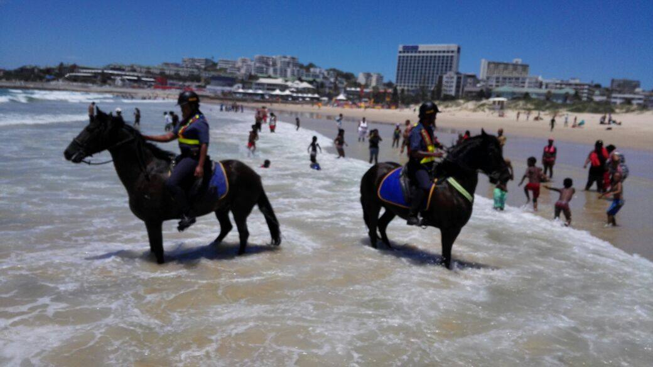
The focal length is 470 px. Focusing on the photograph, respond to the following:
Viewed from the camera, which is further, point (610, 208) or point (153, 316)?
point (610, 208)

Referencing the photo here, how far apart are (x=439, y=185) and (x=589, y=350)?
3.01 m

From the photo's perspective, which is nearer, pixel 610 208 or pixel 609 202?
pixel 610 208

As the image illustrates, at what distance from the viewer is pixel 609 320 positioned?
602cm

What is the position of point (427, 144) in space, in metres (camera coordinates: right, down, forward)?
(1.54, -0.59, 7.21)

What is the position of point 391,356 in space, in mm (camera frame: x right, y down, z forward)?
(673, 1792, 4871)

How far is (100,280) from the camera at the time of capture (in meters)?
6.44

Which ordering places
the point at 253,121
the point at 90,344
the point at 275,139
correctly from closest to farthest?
the point at 90,344, the point at 275,139, the point at 253,121

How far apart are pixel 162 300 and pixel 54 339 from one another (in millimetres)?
1313

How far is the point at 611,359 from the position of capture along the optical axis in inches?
199

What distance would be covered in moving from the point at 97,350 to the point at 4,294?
2.08 metres

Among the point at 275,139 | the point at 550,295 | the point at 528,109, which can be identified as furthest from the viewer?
the point at 528,109

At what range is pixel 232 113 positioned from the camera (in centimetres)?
7394

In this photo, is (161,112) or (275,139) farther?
(161,112)

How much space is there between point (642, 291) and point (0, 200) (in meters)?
12.9

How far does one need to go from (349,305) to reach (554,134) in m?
46.0

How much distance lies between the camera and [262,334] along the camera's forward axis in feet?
17.0

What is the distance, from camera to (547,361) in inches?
194

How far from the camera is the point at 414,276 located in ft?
23.7

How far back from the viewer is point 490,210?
1226cm

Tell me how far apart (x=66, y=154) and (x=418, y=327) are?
16.5 feet

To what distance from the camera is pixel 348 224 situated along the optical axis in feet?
34.1

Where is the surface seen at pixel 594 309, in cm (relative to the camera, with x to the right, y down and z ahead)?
(362, 170, 636)
